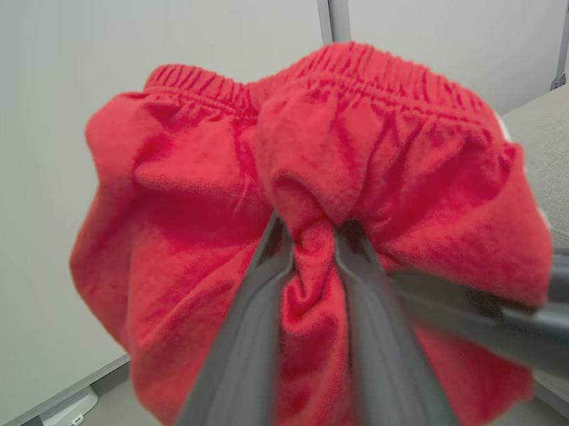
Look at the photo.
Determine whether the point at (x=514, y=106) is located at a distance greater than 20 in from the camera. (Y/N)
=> Y
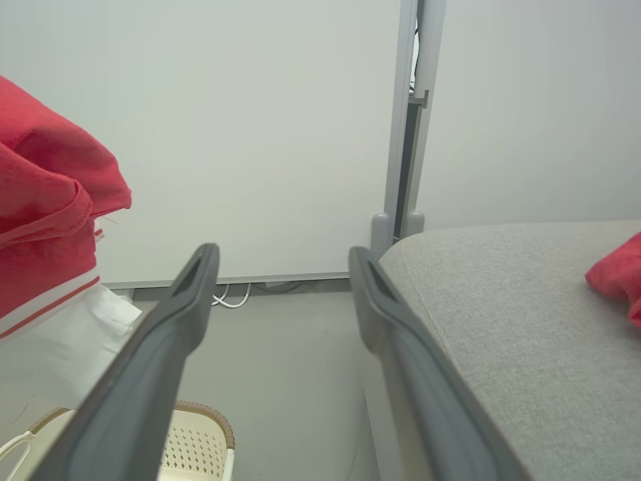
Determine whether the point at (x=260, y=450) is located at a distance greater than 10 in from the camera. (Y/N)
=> Y
